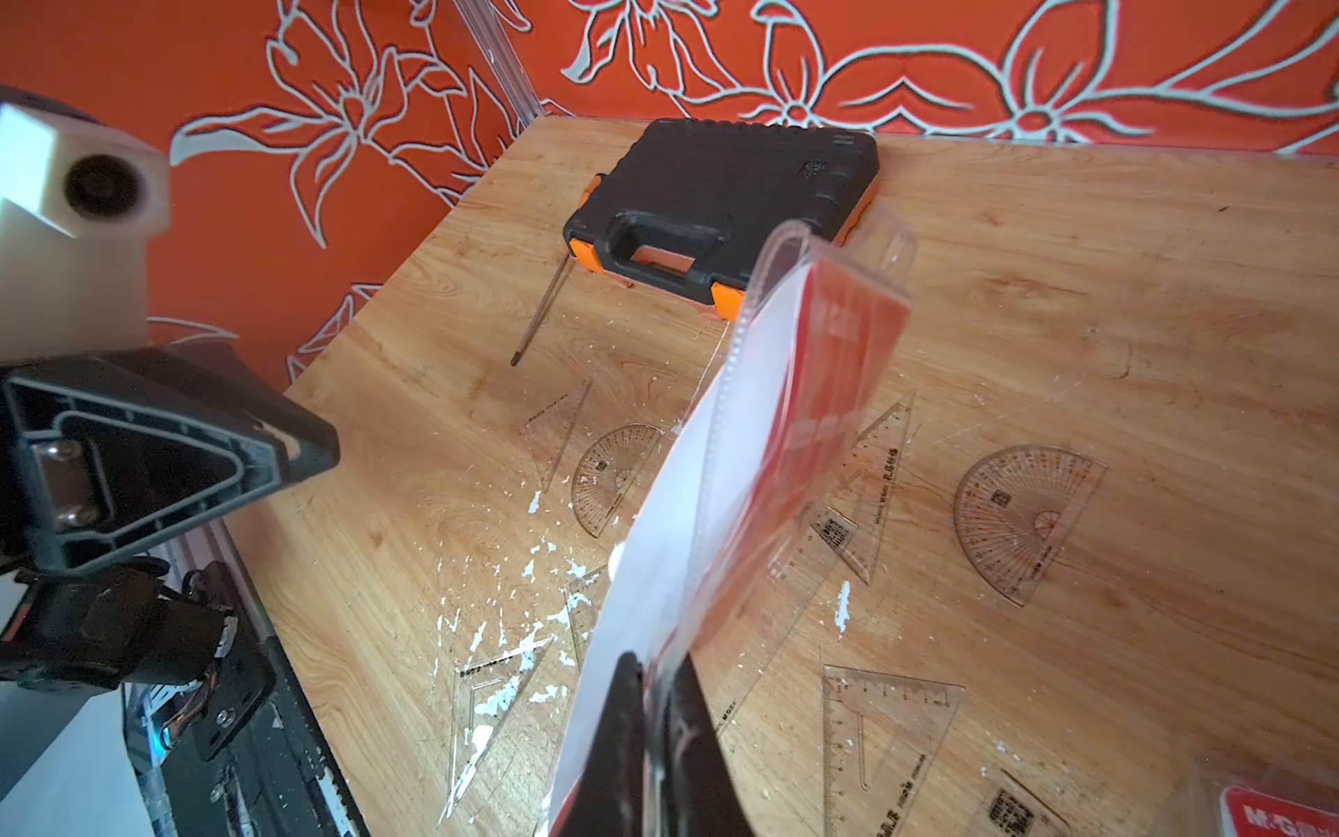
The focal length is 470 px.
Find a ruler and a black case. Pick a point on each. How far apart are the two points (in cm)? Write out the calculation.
Ruler: pixel (886, 716), depth ≈ 25.7 cm
Black case: pixel (704, 184), depth ≈ 45.4 cm
Offset across the image ≈ 36.8 cm
Depth offset = 45.4 - 25.7 = 19.7 cm
Distance = √(offset across the image² + depth offset²) = √(36.8² + 19.7²) = 41.7 cm
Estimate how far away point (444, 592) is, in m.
0.399
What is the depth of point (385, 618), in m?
0.407
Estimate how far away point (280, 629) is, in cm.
44.3
